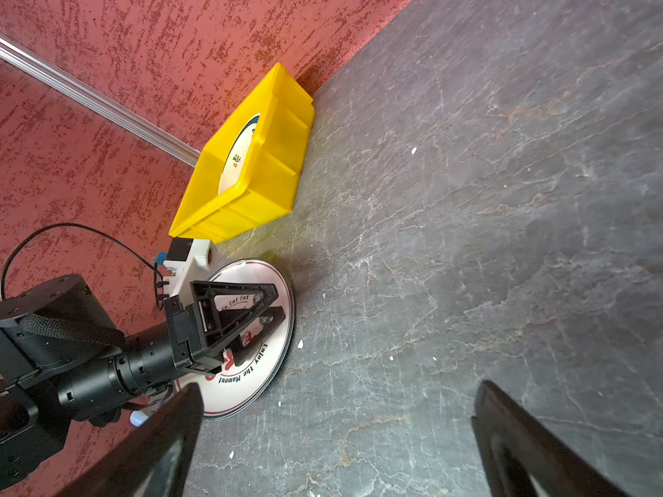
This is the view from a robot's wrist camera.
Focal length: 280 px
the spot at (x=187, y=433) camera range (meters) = 0.09
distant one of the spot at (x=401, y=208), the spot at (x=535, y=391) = spot at (x=401, y=208)
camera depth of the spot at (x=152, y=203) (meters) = 0.76
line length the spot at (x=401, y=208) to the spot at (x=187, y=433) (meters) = 0.25
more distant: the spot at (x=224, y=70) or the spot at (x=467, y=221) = spot at (x=224, y=70)
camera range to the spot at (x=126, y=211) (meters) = 0.71
